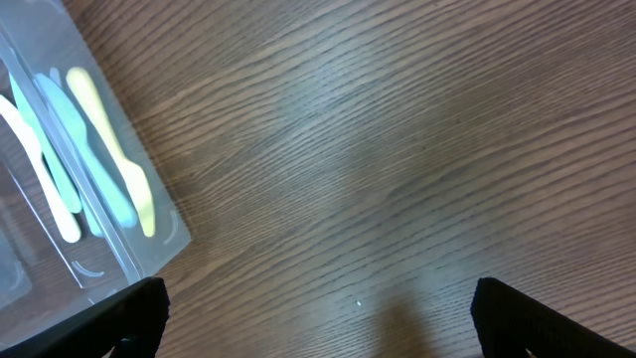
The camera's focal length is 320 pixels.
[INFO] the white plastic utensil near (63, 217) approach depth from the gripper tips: 21.9 cm
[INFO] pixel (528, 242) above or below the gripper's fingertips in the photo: above
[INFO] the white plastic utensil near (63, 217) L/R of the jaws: left
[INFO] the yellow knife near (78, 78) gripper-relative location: left: 22.6 cm, up: 3.2 cm, forward: 24.0 cm
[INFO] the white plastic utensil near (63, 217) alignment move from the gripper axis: left: 27.1 cm, down: 10.9 cm
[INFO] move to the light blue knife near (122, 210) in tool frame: left: 19.7 cm, down: 9.4 cm, forward: 20.9 cm
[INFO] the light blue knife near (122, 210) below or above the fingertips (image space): above
